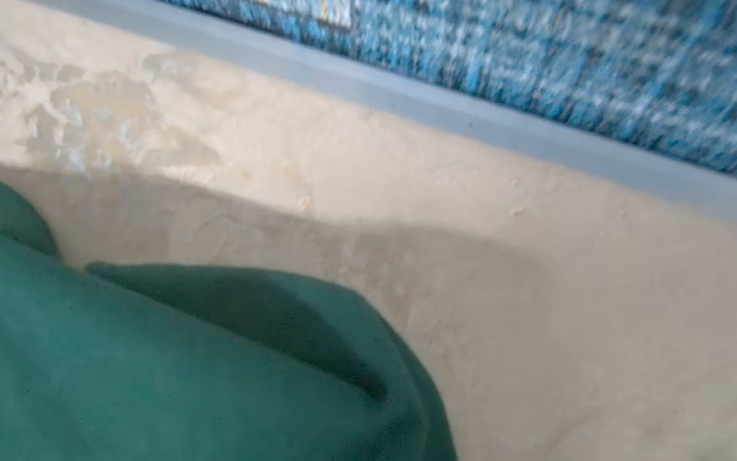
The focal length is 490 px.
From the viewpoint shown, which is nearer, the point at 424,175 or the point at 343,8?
the point at 424,175

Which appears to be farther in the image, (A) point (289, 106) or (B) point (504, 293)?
(A) point (289, 106)

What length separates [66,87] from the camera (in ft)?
0.542

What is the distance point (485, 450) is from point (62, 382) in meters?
0.106

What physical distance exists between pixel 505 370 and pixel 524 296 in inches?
0.80

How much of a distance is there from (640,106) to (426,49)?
7.3 centimetres

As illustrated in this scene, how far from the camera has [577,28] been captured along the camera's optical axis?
149mm

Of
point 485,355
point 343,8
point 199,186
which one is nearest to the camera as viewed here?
point 485,355

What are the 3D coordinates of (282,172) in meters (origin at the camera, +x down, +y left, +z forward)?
(-0.016, 0.026, 0.151)

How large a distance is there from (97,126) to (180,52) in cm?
3.5

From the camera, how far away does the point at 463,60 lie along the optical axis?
17.4cm

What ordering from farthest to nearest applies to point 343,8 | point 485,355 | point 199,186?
point 343,8
point 199,186
point 485,355

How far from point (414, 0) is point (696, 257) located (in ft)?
0.365

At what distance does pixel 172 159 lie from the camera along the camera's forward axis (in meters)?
0.154

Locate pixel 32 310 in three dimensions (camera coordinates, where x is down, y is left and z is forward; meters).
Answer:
(0.019, 0.083, 0.121)

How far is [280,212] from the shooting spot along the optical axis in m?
0.147

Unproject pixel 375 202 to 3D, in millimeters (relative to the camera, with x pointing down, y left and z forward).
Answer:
(-7, -2, 147)

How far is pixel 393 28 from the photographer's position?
0.174 meters

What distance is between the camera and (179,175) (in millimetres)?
152

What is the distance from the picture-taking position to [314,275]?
13.9cm

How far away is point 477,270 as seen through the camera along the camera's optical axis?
5.45 inches

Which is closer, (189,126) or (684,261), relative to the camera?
(684,261)

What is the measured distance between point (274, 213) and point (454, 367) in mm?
67
